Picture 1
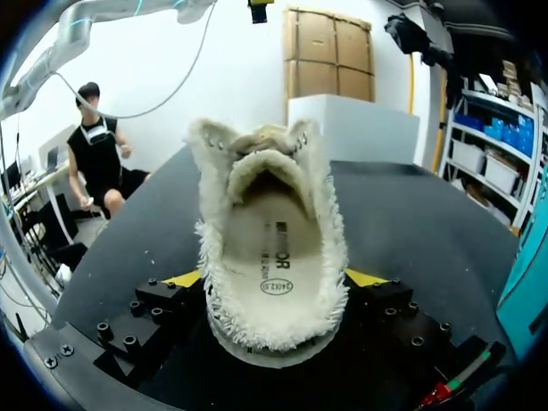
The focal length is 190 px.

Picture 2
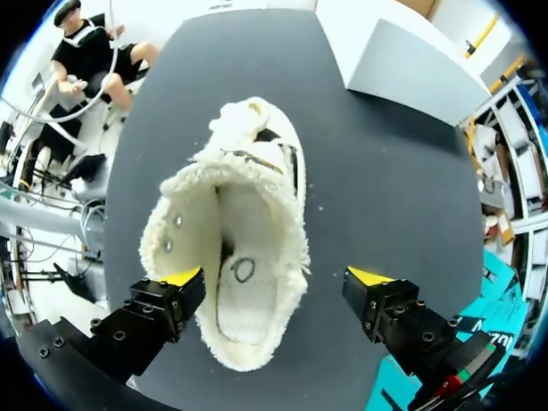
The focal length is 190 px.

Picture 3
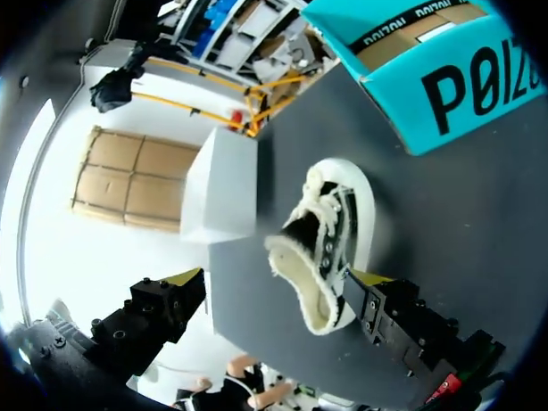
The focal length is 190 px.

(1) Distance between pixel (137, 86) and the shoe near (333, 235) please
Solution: 2.451 m
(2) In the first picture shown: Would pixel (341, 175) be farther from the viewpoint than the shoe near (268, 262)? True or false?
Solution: true
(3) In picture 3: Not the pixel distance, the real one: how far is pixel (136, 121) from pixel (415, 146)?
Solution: 2.145 m
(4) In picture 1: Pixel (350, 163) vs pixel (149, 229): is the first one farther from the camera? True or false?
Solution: true
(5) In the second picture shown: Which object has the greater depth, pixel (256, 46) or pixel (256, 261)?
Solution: pixel (256, 46)
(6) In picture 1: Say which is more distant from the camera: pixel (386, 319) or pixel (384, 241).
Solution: pixel (384, 241)
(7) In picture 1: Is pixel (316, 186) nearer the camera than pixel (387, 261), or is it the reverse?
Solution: pixel (316, 186)
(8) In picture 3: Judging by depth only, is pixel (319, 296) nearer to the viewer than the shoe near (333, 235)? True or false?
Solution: false
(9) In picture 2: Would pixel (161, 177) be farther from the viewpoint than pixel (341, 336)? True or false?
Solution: true
